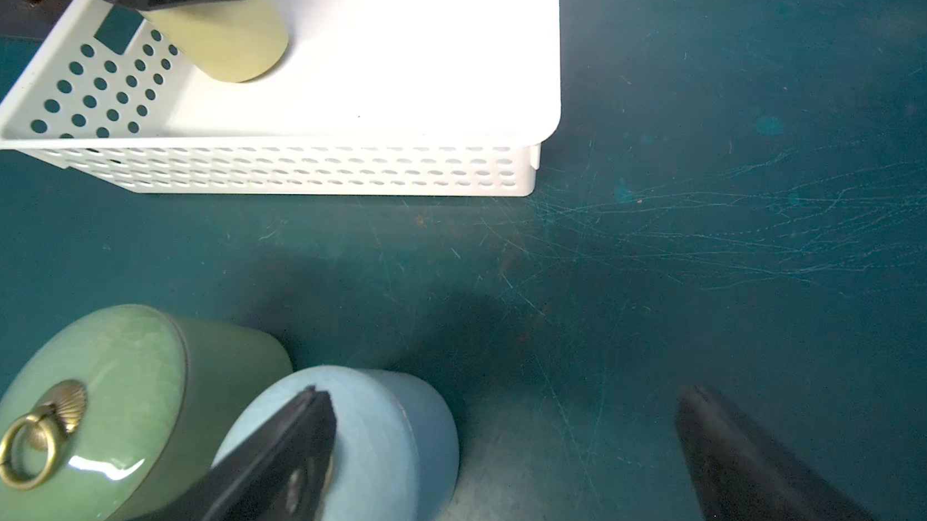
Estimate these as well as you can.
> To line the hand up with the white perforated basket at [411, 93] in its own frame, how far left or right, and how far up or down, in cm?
7.5 cm to the left / 2.6 cm up
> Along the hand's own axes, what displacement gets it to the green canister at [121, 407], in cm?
15.2 cm to the left / 4.6 cm down / 3.7 cm forward
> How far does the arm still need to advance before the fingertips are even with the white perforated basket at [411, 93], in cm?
26.0 cm
